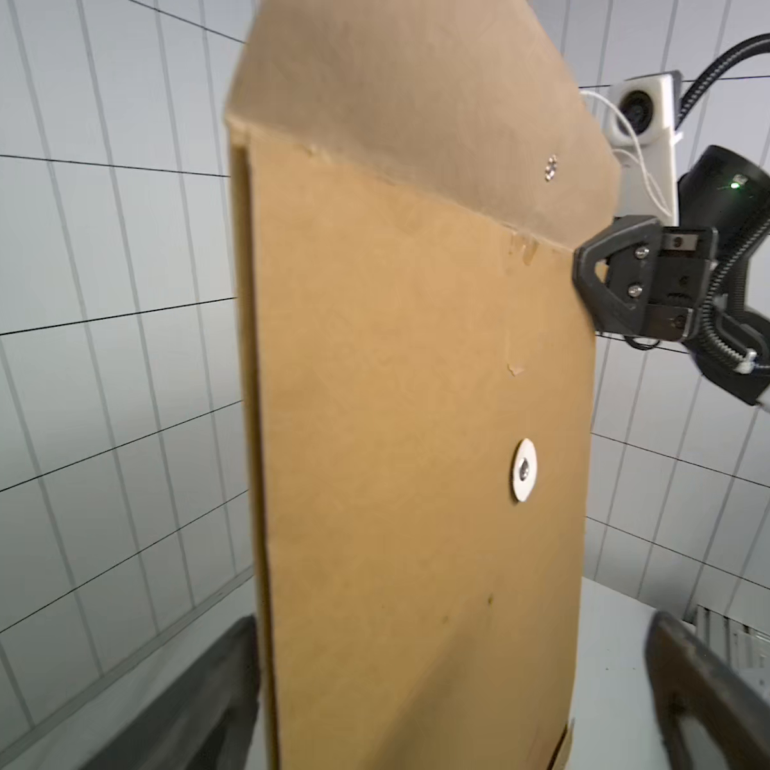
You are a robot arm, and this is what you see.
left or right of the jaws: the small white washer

right

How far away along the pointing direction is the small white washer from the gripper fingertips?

approx. 9.1 cm

